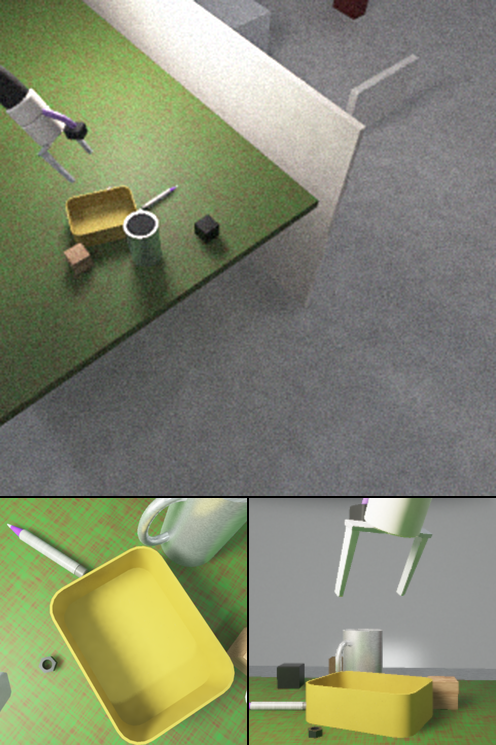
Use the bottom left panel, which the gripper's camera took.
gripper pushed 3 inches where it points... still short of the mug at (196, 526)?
Yes

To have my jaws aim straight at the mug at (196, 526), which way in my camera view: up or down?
Up

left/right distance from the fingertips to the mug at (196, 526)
Right 2.3 inches

